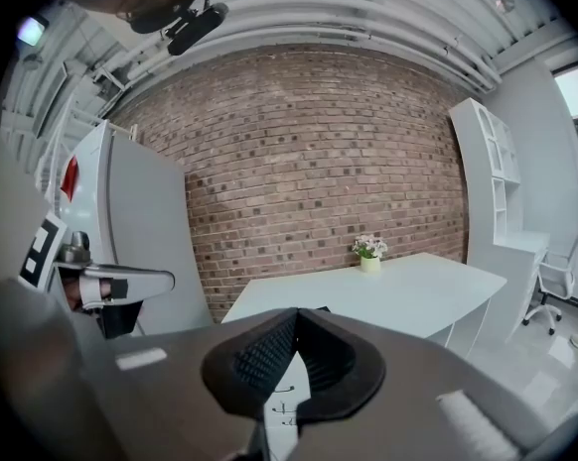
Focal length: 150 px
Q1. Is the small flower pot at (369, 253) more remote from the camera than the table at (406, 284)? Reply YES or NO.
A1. YES

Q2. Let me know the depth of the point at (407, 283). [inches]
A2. 20.6 inches

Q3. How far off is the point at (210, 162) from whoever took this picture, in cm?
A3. 84.1 centimeters

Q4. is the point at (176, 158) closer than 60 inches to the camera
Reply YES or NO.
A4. YES

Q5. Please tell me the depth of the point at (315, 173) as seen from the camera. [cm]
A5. 83.0 centimeters

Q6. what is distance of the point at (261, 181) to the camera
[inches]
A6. 33.2 inches

